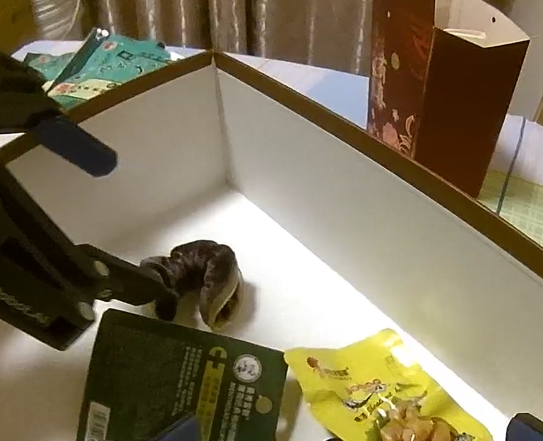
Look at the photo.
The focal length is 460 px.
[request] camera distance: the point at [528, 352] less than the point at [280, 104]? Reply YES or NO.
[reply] YES
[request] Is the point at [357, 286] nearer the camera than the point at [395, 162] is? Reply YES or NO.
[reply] NO
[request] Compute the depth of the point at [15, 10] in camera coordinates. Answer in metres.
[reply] 1.164
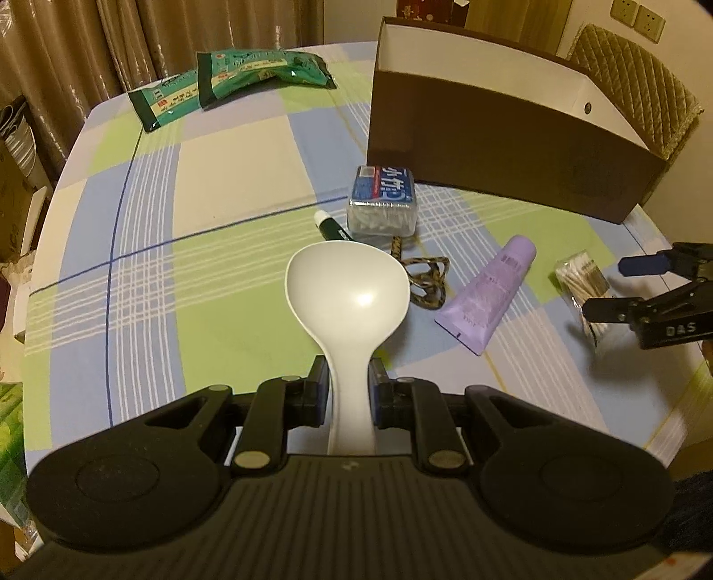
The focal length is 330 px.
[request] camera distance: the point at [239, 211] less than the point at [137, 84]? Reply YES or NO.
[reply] YES
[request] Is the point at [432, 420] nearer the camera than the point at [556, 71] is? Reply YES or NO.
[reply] YES
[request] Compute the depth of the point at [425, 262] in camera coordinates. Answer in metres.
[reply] 0.264
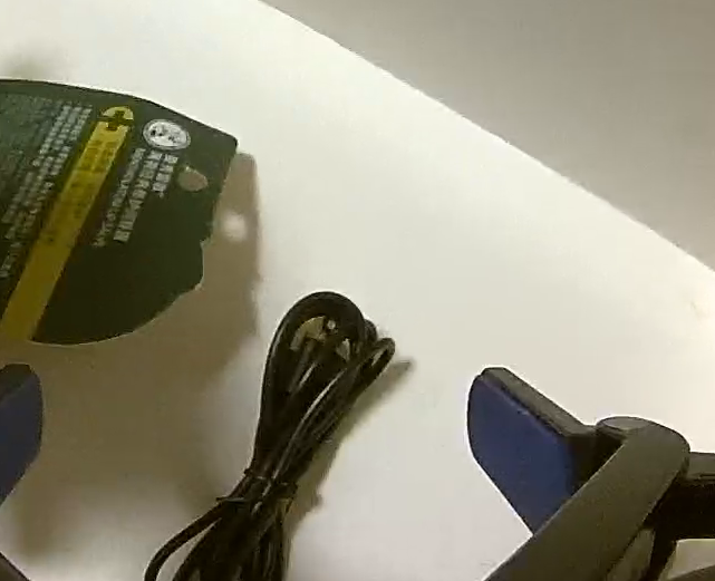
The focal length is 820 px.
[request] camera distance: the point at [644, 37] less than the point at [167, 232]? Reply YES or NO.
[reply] YES
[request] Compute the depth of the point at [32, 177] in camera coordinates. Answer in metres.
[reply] 0.221
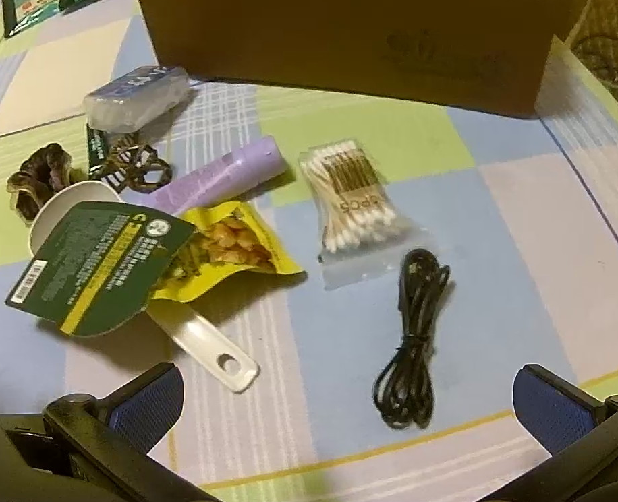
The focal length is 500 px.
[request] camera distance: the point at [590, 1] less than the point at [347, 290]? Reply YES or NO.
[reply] NO
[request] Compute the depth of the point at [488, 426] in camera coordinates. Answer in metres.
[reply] 0.245
